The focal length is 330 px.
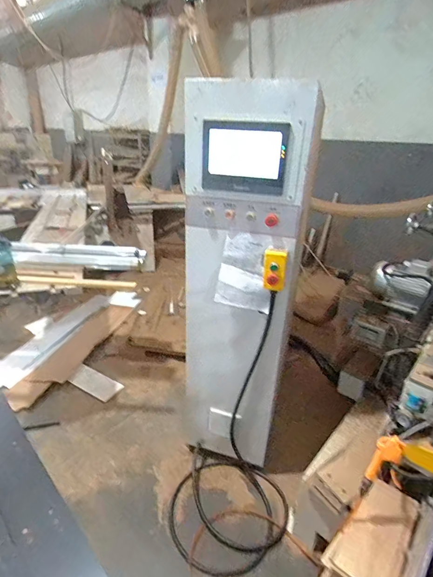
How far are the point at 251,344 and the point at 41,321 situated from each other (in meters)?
1.979

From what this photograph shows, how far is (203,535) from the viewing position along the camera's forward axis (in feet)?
4.419

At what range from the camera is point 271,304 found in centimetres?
120.8

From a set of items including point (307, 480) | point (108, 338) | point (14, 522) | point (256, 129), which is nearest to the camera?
point (14, 522)

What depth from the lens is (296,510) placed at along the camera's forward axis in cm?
139.0

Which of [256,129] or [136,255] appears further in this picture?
[136,255]

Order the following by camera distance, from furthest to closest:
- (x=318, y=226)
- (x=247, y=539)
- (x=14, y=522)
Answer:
(x=318, y=226) → (x=247, y=539) → (x=14, y=522)

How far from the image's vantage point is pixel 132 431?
1.787 metres

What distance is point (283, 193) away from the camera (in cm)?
103.2

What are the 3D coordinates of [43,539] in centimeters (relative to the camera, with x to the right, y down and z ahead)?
(-42.2, 61.4, 80.8)

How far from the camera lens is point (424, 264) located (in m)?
1.261

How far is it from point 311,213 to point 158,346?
1561 mm

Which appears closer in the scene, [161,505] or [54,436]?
[161,505]

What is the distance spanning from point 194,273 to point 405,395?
0.769 meters

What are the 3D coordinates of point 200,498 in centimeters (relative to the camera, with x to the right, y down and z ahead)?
(-7.1, 93.1, 146.7)

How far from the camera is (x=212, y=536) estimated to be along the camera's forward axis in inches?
52.81

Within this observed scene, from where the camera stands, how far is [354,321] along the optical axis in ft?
4.689

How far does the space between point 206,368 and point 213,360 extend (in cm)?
5.9

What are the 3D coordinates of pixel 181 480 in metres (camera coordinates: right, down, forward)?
(-0.163, 0.891, 1.529)

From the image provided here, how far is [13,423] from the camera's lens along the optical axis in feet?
3.810

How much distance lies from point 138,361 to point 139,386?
0.767 feet

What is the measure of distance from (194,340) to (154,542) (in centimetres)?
80.7

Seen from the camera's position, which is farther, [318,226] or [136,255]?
[318,226]
